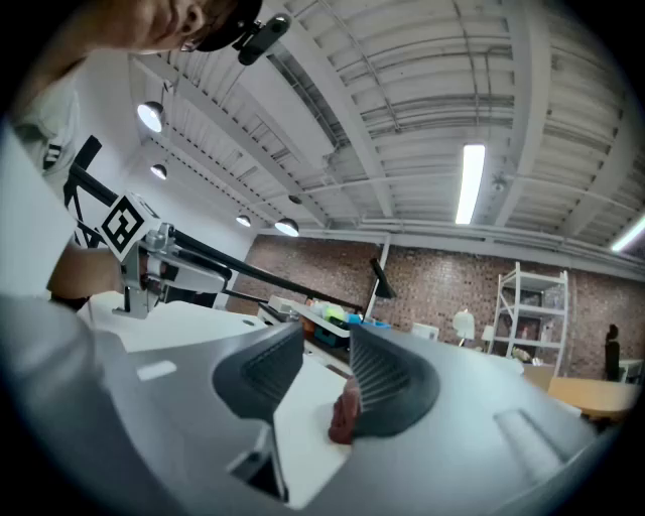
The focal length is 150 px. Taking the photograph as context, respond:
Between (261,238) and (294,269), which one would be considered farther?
(261,238)

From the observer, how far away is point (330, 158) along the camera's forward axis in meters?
2.259

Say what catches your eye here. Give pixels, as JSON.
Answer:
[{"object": "cloth", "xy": [343, 416]}]

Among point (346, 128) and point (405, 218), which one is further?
point (405, 218)

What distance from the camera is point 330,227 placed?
4.276 metres

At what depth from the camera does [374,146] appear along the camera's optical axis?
1793mm

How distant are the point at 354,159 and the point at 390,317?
270.9 centimetres

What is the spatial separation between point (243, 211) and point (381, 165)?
19.425 feet

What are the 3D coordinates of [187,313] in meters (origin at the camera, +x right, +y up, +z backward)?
(-0.443, -0.204, -0.379)

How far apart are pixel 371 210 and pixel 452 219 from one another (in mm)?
1621

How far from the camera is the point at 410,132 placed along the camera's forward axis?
1414mm

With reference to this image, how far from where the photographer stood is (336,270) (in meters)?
3.518

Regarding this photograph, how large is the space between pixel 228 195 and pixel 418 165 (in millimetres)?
6483

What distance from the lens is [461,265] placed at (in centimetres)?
207.9

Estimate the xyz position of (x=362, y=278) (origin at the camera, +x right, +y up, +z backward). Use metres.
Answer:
(0.805, -0.558, -3.069)

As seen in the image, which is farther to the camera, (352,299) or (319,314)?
(352,299)

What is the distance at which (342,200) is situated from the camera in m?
2.831

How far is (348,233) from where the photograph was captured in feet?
11.875
